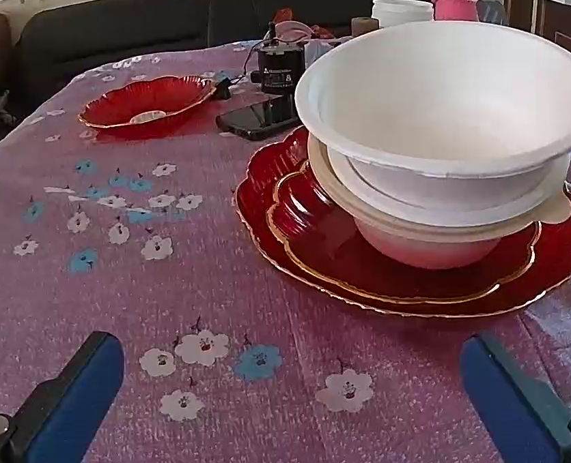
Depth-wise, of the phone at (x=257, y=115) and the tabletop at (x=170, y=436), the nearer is the tabletop.
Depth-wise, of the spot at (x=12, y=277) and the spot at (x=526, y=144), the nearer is the spot at (x=526, y=144).
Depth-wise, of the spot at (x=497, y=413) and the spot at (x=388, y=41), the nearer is the spot at (x=497, y=413).
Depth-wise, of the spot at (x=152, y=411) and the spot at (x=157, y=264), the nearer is the spot at (x=152, y=411).
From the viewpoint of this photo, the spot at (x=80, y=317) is twenty-two centimetres away.
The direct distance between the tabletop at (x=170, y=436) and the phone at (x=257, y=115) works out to thirty-three centimetres.
